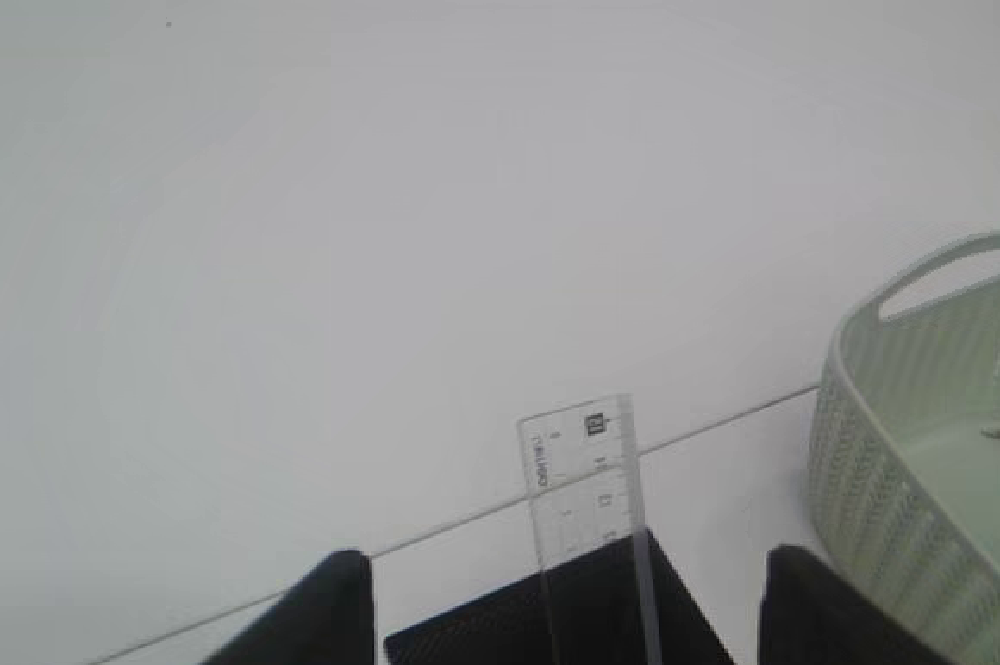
Operator: Do we move right or left to line up with the basket @ <956, 457>?
Robot: right
Operator: How far does the arm still need to advance before the fingertips are even with the basket @ <956, 457>? In inches, please.
Robot: 9.0 inches
